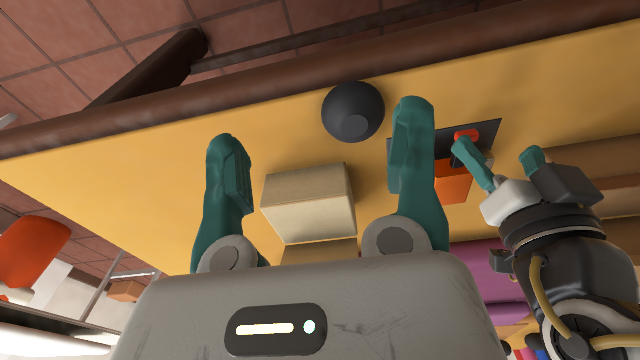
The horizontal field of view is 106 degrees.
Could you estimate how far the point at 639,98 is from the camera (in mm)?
337

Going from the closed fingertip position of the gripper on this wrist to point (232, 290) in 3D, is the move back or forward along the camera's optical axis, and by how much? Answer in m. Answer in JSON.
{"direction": "back", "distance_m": 0.071}

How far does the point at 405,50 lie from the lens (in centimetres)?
30.8

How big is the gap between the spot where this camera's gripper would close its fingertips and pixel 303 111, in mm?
245

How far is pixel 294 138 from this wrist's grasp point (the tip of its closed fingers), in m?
0.274

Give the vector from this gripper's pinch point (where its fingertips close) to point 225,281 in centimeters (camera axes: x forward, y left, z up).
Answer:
(-6.9, 1.8, -4.5)

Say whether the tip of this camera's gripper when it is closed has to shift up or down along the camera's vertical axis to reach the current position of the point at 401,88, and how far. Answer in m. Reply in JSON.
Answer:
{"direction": "up", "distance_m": 0.100}

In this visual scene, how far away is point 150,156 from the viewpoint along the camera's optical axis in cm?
41.7

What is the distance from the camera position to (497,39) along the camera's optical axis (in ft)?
0.973

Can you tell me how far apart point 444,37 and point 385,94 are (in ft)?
0.304

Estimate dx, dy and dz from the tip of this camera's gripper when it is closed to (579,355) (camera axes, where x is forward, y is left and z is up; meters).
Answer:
(0.027, -0.160, -0.130)

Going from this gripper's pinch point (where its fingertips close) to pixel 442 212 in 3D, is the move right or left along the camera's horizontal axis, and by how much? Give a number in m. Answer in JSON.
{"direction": "right", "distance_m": 0.037}

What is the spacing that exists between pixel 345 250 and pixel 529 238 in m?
0.281

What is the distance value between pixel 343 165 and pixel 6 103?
1870mm

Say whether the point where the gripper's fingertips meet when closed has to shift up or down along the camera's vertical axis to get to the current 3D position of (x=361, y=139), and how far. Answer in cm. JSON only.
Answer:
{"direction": "up", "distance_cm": 3.6}

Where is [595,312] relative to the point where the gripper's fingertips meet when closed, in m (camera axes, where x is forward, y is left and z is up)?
(0.034, -0.177, -0.107)

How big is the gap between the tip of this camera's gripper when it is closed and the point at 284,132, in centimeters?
26.9

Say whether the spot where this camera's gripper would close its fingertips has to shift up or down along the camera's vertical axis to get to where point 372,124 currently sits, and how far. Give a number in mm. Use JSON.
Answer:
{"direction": "up", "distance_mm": 52}

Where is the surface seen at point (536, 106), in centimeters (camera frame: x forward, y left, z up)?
(34.6, -30.7, 10.4)

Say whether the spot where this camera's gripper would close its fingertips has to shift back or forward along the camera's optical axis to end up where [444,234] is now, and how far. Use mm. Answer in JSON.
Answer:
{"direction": "back", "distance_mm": 55}
